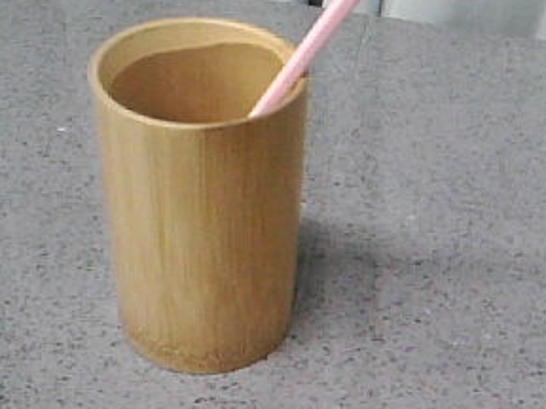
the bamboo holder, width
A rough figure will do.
Around 74 mm across.
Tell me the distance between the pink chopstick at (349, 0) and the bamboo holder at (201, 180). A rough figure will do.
Close to 82 mm.
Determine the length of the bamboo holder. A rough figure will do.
Best guess, 147 mm.
